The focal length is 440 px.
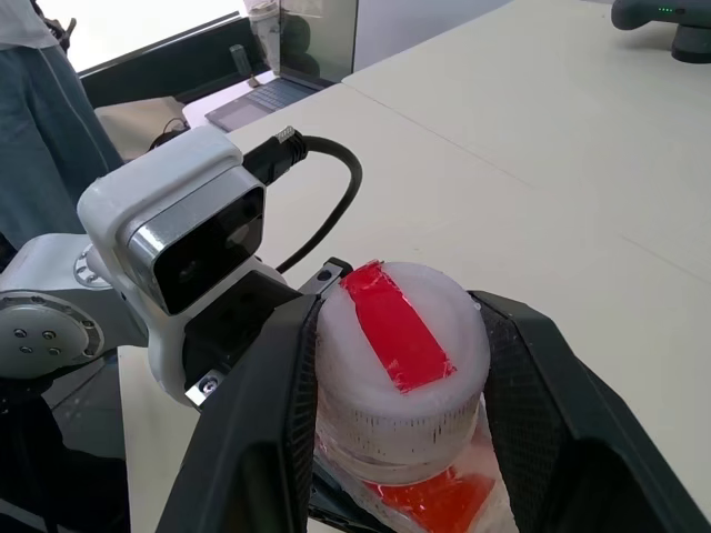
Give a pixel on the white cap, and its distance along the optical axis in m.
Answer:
[398,371], 0.080 m

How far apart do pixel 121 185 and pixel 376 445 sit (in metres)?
0.096

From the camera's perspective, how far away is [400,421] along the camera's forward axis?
0.078 meters

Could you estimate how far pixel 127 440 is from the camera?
1.038 feet

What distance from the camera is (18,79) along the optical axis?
91.8cm

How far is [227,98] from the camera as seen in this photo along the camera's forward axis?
1.130m

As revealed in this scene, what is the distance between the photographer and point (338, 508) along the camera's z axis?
0.115 metres

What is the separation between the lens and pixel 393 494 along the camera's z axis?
0.332 feet

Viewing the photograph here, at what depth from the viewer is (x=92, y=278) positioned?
0.207m

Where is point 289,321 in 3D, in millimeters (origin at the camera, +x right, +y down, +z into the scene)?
(-11, 10, 79)

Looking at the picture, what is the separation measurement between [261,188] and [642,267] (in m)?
0.297

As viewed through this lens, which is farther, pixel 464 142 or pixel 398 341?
pixel 464 142

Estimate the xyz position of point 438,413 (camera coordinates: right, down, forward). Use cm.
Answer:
(1.6, 2.6, 7.8)

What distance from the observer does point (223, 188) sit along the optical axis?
0.128m

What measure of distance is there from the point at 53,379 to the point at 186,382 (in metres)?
0.142

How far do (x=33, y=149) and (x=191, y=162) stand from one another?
1.086m

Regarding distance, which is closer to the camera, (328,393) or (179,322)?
(328,393)
